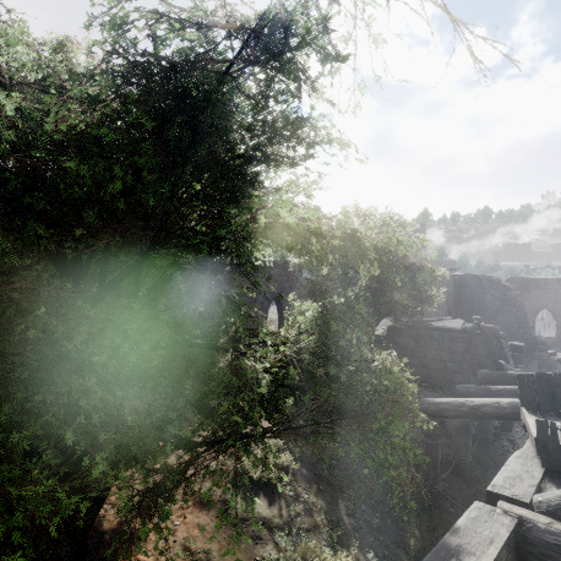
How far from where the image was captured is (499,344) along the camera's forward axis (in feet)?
53.6

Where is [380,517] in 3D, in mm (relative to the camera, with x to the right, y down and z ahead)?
(1995, 4857, 8623)

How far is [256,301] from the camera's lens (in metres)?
22.2

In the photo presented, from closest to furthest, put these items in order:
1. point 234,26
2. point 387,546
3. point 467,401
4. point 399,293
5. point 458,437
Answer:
point 234,26, point 387,546, point 467,401, point 458,437, point 399,293

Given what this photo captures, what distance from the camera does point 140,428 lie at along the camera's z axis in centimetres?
339

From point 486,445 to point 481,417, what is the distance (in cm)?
524

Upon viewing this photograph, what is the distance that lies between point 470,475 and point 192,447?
10459 millimetres

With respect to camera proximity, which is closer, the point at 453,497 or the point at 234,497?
the point at 234,497

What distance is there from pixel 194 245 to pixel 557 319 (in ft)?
150

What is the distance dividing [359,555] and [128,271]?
7.06 m

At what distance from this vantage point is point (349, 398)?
3434 millimetres

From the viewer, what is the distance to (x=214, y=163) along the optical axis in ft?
8.21

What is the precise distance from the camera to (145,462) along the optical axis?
3103mm

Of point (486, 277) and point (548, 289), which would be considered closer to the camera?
point (486, 277)

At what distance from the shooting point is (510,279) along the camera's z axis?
4201 cm

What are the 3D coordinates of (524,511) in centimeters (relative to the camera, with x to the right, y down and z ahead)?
(234, 222, 418)

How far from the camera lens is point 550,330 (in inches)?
2565

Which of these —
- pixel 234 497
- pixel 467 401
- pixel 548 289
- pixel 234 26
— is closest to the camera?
pixel 234 26

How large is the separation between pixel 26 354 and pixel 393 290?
49.9 feet

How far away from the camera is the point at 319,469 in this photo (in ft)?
31.1

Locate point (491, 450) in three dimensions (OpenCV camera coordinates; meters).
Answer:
(6.54, 5.27, 13.32)

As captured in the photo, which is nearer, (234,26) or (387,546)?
(234,26)

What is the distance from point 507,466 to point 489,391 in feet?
19.5
